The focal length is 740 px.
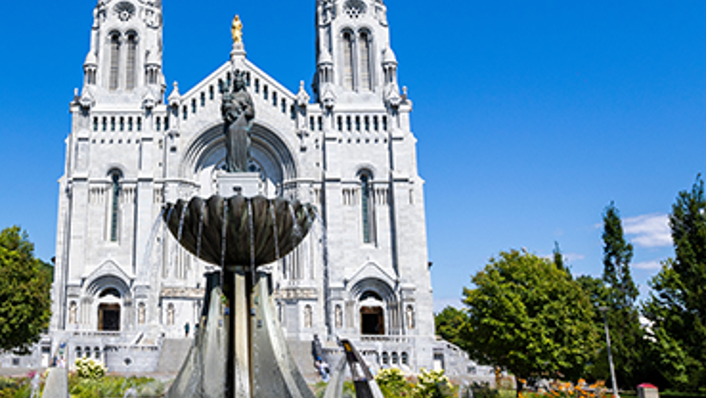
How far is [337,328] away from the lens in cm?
5453

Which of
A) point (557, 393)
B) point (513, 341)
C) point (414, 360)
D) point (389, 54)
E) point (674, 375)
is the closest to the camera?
point (557, 393)

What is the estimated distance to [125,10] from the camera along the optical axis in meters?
57.7

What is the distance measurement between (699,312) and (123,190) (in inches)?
1516

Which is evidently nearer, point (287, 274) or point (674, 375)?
point (674, 375)

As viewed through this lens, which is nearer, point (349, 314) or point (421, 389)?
point (421, 389)

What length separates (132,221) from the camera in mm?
54407

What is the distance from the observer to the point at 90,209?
54.0 meters

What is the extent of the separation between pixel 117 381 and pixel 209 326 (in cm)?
1559

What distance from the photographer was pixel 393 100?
5841cm

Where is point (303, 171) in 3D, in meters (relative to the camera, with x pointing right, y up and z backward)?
(-4.09, 2.25, -57.88)

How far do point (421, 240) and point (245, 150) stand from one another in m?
41.9

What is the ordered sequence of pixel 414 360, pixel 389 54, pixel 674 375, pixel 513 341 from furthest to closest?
1. pixel 389 54
2. pixel 414 360
3. pixel 674 375
4. pixel 513 341

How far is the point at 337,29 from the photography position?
2358 inches

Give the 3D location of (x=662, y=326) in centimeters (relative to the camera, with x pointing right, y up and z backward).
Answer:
(1297, -524, -3541)

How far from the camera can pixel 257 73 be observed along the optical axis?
197ft

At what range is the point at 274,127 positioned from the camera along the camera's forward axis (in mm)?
58771

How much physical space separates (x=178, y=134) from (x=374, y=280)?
61.4 feet

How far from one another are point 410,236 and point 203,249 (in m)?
42.9

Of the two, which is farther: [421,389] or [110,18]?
[110,18]

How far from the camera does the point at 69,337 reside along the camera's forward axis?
47451mm

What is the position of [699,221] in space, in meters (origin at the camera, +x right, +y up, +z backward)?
(15.20, -0.75, -36.67)

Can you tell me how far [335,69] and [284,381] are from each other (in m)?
48.4
